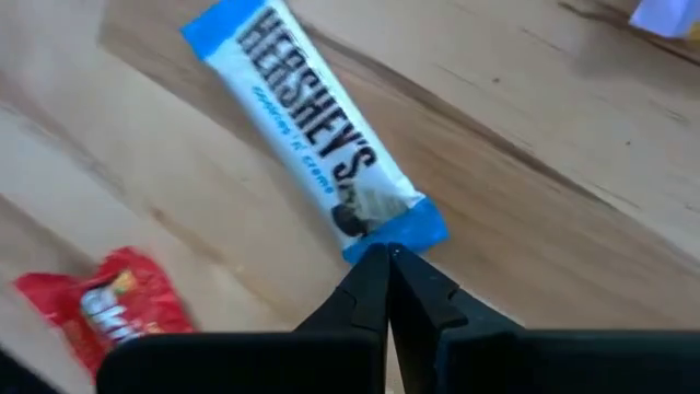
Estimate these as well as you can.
Is the blue-and-white bar @ (317, 139) further away from the camera than the point at (170, 265)? Reply YES or NO.
Answer: NO.
From this vantage point, how far off is the point at (77, 94) in metres? Just the number.
Answer: 0.133
Depth estimate for the point at (76, 102), please. [metres] Just the number.
Answer: 0.134
